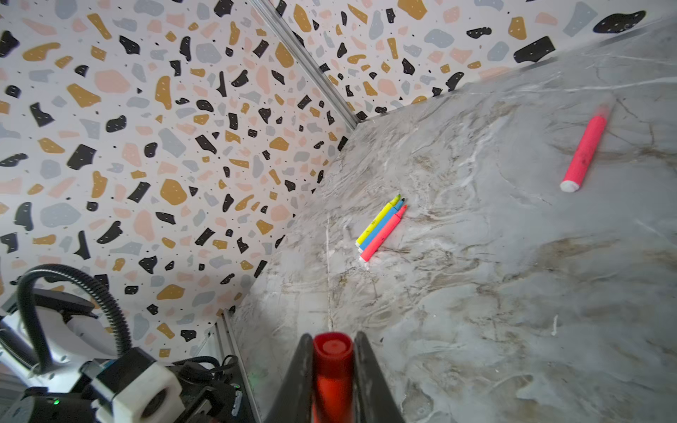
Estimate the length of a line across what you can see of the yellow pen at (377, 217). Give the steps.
Physical span ≈ 12.1 cm
Endpoints: (355, 244), (399, 194)
Apparent span = sqrt((399 - 355)^2 + (244 - 194)^2) = 67 px
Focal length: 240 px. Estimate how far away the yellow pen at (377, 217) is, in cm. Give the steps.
Depth = focal length * physical span / apparent span = 240 * 12.1 / 67 = 43.3 cm
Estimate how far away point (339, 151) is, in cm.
87.8
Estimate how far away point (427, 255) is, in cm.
34.6
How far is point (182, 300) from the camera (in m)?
0.658
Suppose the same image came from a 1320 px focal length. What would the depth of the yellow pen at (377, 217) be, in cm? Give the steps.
Depth = focal length * physical span / apparent span = 1320 * 12.1 / 67 = 238.4 cm
